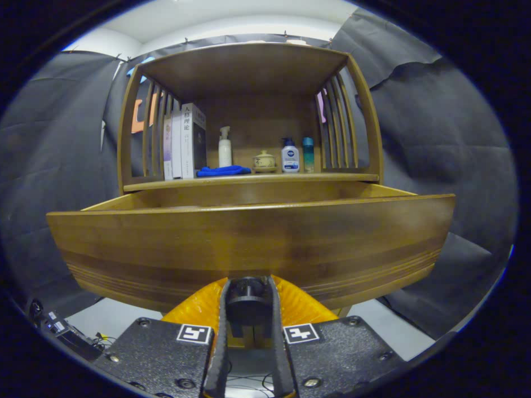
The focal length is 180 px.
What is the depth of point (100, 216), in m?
0.127
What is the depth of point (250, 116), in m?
0.606
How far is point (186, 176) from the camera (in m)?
0.523
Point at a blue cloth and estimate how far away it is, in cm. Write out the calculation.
Pixel: (235, 169)
Edge pixels: (197, 172), (249, 169)
Apparent span = √((249 - 197)² + (172 - 169)²) = 52 px
Physical span ≈ 16.6 cm
Depth = focal length · physical span / apparent span = 180 · 16.6 / 52 = 57.5 cm
